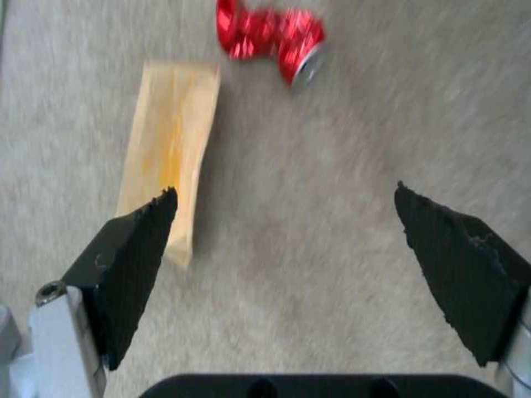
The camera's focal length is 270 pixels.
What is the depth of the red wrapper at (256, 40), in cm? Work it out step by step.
True size ≈ 11.3 cm
Edge pixels: (218, 35), (321, 51)
Size in pixels = √((321 - 218)² + (51 - 35)²) = 104 px
Distance = focal length × true size / size in pixels = 270 × 11.3 / 104 = 29.3 cm
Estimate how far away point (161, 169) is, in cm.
26.7
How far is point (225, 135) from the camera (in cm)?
33.0
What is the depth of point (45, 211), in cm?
36.7
